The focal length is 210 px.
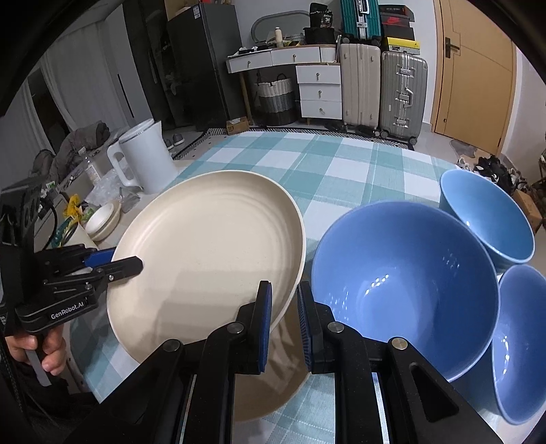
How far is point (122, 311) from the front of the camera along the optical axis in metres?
0.128

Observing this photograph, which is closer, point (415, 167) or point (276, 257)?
point (276, 257)

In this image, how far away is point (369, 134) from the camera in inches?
75.97

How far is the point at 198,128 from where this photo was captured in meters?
2.576

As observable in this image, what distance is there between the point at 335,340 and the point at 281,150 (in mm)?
559

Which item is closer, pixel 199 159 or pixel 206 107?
pixel 199 159

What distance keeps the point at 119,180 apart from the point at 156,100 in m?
2.899

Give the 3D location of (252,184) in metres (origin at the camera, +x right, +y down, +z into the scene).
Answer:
(-0.028, -0.048, 0.192)

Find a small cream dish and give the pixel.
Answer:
(102, 222)

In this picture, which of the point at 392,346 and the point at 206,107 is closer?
the point at 392,346

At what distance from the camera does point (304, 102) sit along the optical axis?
1.972 metres

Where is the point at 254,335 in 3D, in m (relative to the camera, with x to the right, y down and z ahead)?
(-0.011, 0.038, 0.073)

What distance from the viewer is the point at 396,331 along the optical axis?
8.08 inches

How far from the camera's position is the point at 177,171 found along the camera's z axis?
78.2 cm

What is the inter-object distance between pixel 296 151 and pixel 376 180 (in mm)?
236

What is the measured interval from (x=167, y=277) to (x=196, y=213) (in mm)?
71

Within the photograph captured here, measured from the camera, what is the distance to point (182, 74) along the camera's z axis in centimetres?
192.0

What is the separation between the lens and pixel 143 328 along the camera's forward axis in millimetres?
130
